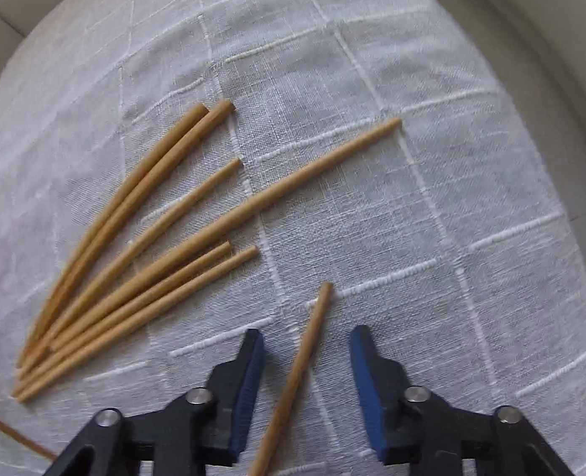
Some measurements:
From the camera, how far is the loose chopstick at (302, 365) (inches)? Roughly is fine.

Approx. 5 inches.

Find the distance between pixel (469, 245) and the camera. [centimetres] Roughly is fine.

Approx. 11 centimetres.

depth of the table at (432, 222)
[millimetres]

Approx. 118 millimetres.

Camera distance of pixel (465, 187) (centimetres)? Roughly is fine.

Approx. 12 centimetres.

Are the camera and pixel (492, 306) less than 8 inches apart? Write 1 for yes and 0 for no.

1

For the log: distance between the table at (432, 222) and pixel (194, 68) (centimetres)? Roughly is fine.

Approx. 15 centimetres.

